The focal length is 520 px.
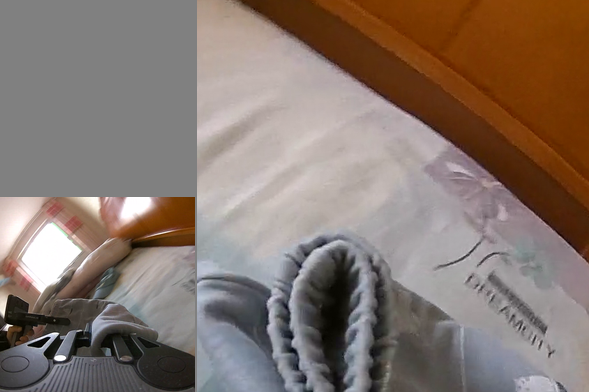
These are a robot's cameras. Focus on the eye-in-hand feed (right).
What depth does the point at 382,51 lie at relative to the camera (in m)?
0.586

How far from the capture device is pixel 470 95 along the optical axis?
22.19 inches

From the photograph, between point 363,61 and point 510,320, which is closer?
point 510,320

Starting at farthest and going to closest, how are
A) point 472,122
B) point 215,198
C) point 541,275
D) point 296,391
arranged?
1. point 472,122
2. point 541,275
3. point 215,198
4. point 296,391

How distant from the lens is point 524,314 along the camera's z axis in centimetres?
44.8

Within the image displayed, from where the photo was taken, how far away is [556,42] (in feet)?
1.713

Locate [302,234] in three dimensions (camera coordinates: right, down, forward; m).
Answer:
(-0.069, 0.028, 0.390)

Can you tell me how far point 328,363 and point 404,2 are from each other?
52.8 cm

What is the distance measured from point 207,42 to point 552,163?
0.393 m

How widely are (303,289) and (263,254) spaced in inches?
10.07

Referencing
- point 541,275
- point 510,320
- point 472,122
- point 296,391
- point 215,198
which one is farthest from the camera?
point 472,122

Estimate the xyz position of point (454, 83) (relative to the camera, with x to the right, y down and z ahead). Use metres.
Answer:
(0.068, -0.125, 0.567)

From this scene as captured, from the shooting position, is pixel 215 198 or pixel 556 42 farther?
pixel 556 42

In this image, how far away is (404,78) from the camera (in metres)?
0.589

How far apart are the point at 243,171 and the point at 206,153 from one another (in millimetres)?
35

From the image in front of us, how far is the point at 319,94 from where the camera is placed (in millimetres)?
552

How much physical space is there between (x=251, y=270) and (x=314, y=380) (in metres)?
0.250

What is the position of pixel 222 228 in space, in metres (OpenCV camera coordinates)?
(-0.122, 0.021, 0.359)

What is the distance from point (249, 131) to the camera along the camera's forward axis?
0.452 m

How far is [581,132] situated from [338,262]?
48.1 cm

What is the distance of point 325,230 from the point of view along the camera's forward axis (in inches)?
15.96

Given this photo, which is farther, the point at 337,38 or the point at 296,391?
the point at 337,38

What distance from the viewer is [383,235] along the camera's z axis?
0.431m
